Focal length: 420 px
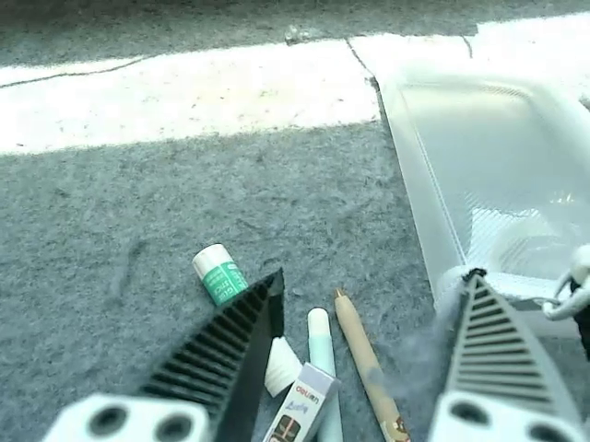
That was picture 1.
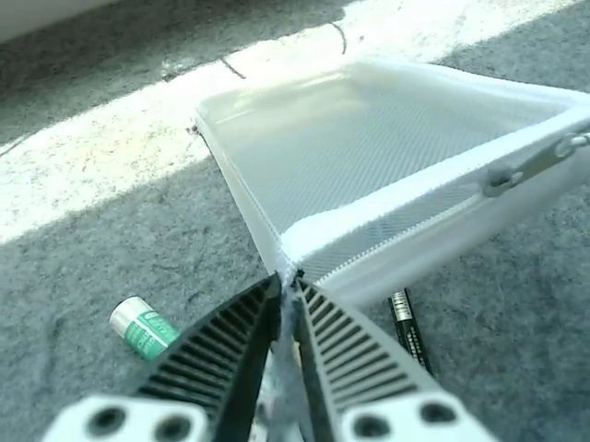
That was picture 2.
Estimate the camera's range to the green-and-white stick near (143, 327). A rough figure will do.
It's 20 cm away.
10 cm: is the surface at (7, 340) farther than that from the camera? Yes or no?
yes
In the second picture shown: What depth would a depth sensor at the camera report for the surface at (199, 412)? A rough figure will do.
Depth: 7 cm.
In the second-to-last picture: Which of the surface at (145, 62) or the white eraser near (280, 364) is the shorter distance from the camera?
The nearer one is the white eraser near (280, 364).
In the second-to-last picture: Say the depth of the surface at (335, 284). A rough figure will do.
I'd say 23 cm.
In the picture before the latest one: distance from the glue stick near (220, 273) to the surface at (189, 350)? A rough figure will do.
Somewhere around 12 cm.
